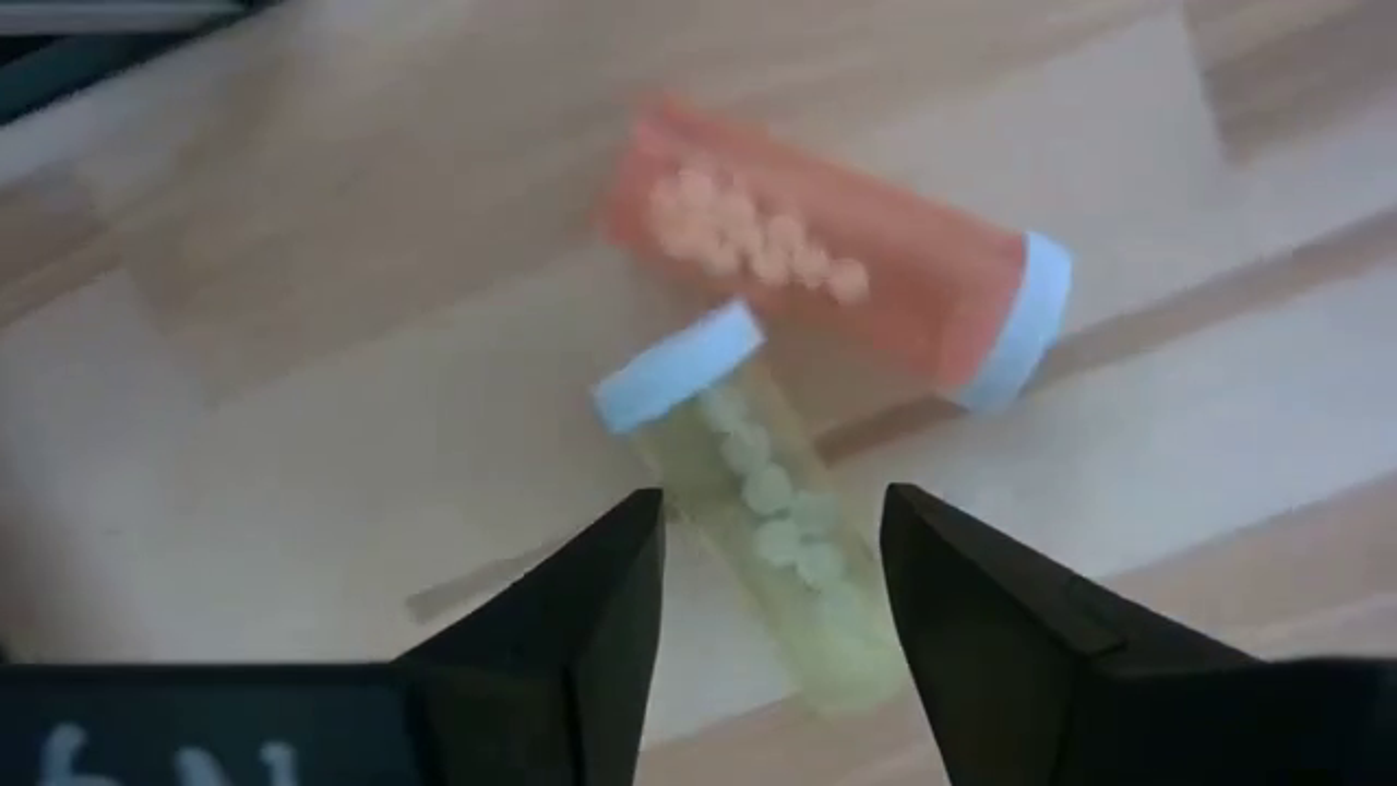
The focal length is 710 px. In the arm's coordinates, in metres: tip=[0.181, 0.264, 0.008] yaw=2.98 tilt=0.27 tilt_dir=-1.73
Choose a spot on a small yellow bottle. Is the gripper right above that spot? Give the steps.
Small yellow bottle: pixel (690, 400)
Where the gripper would land: (774, 509)
Gap right in the picture ≈ -0.013 m
Gap up in the picture ≈ 0.018 m
Picture right, in the arm's axes = (cos(yaw), sin(yaw)) = (cos(2.98), sin(2.98)) = (-0.987, 0.161)
Picture up, in the arm's axes = (-sin(yaw), cos(yaw)) = (-0.161, -0.987)
Move = gap right × picture right + gap up × picture up = -0.013 × (-0.987, 0.161) + 0.018 × (-0.161, -0.987) = (0.010, -0.020) m
Target = tip + move = (0.181, 0.264) + (0.010, -0.020) = (0.191, 0.244) m
Length of the move = √(0.010² + (-0.020)²) = 0.022 m
Lined up (within 0.02 m)? 0.022 ≥ 0.02, so no
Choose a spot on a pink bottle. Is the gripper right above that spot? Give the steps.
Pink bottle: pixel (769, 225)
Where the gripper would land: (774, 509)
Gap right in the picture ≈ -0.001 m
Gap up in the picture ≈ 0.045 m
Picture right, in the arm's axes = (cos(yaw), sin(yaw)) = (cos(2.98), sin(2.98)) = (-0.987, 0.161)
Picture up, in the arm's axes = (-sin(yaw), cos(yaw)) = (-0.161, -0.987)
Move = gap right × picture right + gap up × picture up = -0.001 × (-0.987, 0.161) + 0.045 × (-0.161, -0.987) = (-0.006, -0.045) m
Target = tip + move = (0.181, 0.264) + (-0.006, -0.045) = (0.175, 0.219) m
Length of the move = √((-0.006)² + (-0.045)²) = 0.045 m
Lined up (within 0.02 m)? 0.045 ≥ 0.02, so no
